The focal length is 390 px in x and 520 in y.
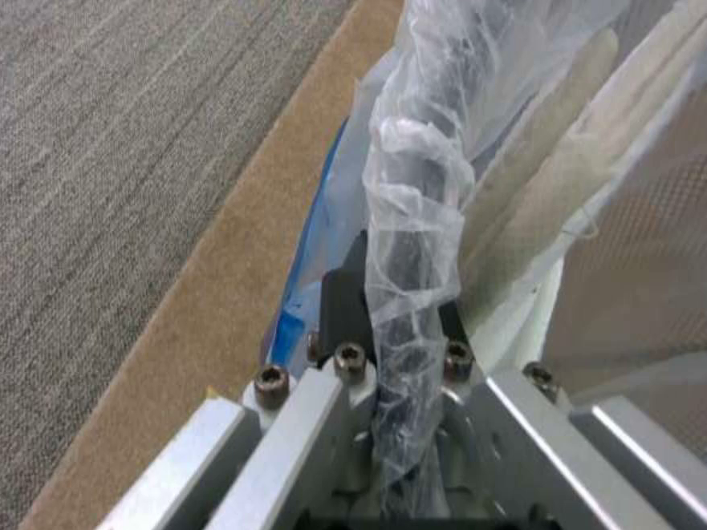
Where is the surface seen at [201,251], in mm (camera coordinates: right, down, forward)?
(-178, -12, 450)

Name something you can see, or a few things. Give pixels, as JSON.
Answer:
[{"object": "liner bag", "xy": [416, 216]}]

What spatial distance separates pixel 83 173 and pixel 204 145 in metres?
0.144

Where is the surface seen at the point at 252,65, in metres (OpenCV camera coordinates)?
(-0.155, -0.229, 0.592)

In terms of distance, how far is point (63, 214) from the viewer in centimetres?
43.5

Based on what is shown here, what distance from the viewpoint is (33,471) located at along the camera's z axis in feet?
1.110

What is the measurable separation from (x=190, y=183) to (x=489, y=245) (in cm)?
43.1

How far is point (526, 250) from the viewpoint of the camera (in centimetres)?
14.6

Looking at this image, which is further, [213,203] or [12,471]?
[213,203]

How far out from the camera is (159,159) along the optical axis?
0.491m

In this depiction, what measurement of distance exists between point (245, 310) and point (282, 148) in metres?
0.189

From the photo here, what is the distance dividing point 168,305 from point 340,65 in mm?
391

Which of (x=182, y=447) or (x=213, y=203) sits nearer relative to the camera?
(x=182, y=447)

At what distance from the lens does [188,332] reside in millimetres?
411

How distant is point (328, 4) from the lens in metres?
0.693

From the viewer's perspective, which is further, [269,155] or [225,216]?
[269,155]

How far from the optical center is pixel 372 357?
0.350ft

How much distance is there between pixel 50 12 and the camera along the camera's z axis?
544 mm
